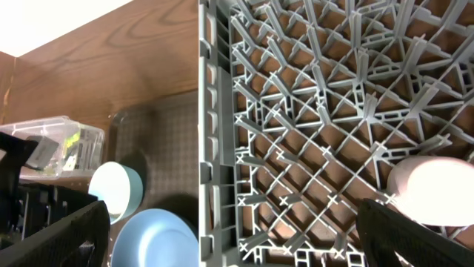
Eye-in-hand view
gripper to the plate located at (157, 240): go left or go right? left
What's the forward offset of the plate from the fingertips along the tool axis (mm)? 249
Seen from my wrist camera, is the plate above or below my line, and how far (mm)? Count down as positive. +297
